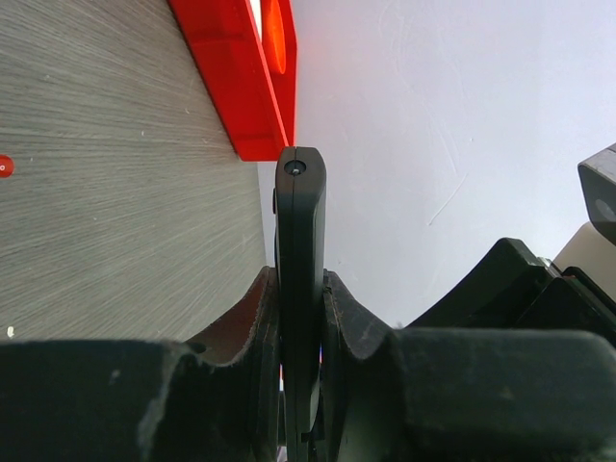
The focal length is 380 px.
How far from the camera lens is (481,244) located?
705 mm

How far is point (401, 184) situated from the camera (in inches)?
27.57

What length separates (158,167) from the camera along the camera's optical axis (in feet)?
1.031

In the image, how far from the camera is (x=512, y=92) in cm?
64.8

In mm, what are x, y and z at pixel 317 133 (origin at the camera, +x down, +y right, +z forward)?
(-184, 15, 699)

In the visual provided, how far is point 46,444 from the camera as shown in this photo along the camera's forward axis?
0.029 meters

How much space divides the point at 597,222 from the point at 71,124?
0.268 meters

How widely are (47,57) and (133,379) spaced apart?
0.236 meters

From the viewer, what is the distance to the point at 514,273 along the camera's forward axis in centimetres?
16.1

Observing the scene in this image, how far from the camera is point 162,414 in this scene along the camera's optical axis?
0.030 m

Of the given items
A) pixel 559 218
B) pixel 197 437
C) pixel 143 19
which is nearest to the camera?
pixel 197 437

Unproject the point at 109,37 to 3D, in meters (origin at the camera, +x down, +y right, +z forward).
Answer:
(-0.134, -0.136, 0.255)

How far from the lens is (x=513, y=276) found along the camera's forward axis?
16.1 cm

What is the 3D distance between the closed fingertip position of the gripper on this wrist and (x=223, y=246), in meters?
0.331

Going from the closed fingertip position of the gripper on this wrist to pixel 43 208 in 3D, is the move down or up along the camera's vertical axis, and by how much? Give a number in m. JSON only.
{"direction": "up", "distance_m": 0.031}

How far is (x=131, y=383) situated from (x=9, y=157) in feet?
0.600

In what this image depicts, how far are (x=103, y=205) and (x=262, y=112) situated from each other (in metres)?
0.253

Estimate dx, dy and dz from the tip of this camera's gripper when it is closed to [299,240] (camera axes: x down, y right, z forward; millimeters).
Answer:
(-16, 1, -56)

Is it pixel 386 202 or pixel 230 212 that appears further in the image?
pixel 386 202

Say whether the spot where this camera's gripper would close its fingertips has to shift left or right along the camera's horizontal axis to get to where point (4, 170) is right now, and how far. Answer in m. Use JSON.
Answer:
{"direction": "left", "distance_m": 0.129}

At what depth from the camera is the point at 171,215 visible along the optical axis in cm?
33.3

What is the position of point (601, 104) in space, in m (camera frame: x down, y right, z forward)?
(-0.219, 0.496, 0.635)

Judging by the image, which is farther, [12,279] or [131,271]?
[131,271]

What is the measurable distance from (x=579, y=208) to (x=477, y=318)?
2.151ft

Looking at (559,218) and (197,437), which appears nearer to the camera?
(197,437)

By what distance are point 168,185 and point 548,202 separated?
0.654 m

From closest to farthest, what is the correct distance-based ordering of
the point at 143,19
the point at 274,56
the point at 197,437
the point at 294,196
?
the point at 197,437, the point at 294,196, the point at 143,19, the point at 274,56
